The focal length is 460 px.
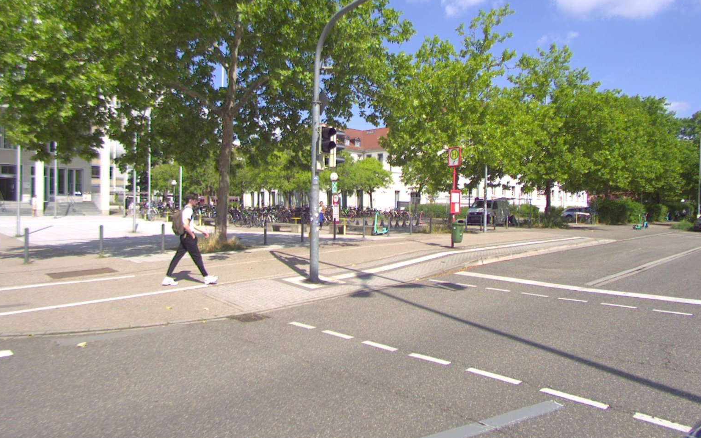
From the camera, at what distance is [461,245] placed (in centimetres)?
1514

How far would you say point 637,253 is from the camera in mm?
16244

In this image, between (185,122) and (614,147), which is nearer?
(185,122)

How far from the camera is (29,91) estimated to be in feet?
31.0

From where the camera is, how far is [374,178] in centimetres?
4423

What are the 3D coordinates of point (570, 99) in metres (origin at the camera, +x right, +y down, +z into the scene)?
(14.42, -7.58, 30.31)

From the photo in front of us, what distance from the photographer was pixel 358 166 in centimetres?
3840

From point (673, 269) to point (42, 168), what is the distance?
45.3m

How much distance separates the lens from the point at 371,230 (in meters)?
21.4

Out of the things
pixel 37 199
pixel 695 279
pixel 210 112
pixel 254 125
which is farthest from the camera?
pixel 37 199

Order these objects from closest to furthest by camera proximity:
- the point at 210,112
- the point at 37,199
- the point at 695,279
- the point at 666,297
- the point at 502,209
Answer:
the point at 666,297
the point at 695,279
the point at 210,112
the point at 502,209
the point at 37,199

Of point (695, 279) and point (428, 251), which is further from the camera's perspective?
point (428, 251)

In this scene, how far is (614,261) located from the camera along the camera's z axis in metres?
13.7

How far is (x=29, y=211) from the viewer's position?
39.1 meters

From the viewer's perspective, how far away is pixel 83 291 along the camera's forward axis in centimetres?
778

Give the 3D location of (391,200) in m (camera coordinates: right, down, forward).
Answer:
(5.02, -2.20, 56.75)

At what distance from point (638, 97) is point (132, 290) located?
58762 millimetres

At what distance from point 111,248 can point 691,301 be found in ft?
47.4

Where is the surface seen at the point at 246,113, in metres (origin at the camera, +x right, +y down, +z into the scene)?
(-3.73, -3.60, 16.02)

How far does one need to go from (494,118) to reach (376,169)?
71.2 ft

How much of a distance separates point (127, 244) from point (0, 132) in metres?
6.62

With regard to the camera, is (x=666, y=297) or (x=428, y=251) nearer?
(x=666, y=297)

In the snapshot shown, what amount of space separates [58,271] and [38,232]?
15.6 m
